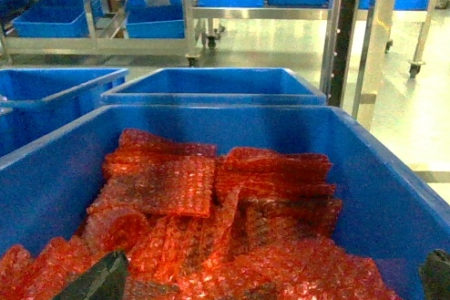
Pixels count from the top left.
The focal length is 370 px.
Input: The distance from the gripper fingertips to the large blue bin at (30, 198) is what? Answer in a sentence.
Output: Measured at the fingertips, my distance to the large blue bin at (30, 198) is 0.306 m.
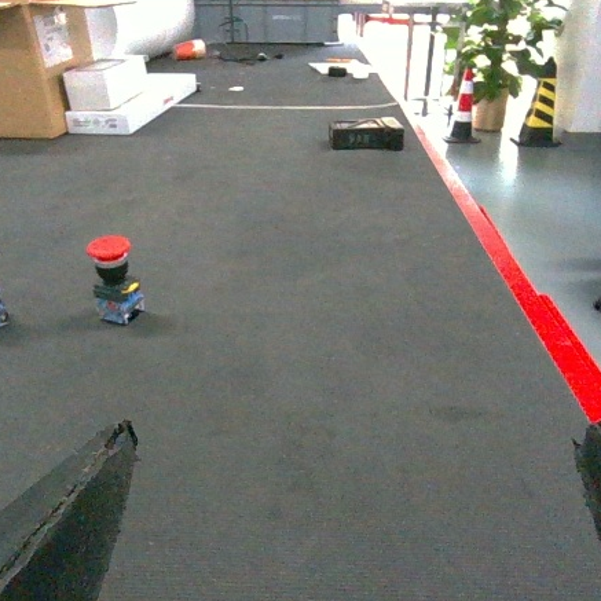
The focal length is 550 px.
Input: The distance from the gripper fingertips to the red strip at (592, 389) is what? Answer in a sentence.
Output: Measured at the fingertips, my distance to the red strip at (592, 389) is 0.427 m.
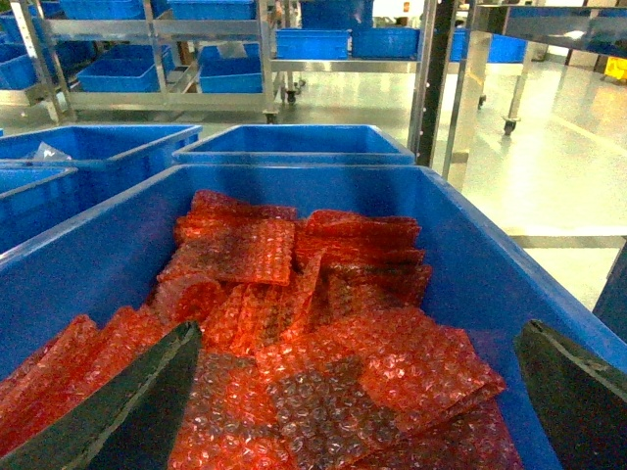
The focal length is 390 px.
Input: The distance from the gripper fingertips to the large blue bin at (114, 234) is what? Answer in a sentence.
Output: Measured at the fingertips, my distance to the large blue bin at (114, 234) is 0.328 m.
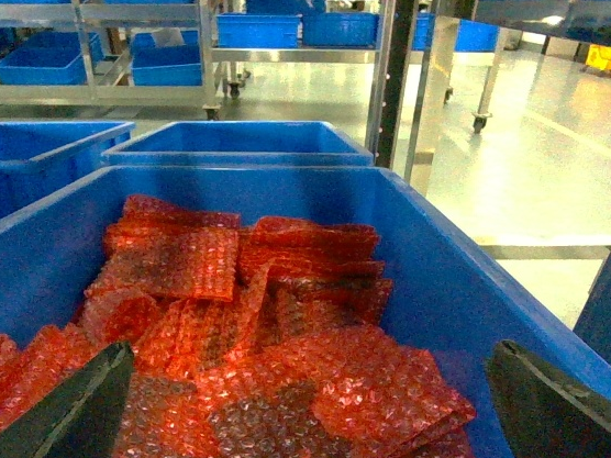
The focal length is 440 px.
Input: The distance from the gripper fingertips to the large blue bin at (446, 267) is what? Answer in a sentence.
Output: Measured at the fingertips, my distance to the large blue bin at (446, 267) is 0.234 m.
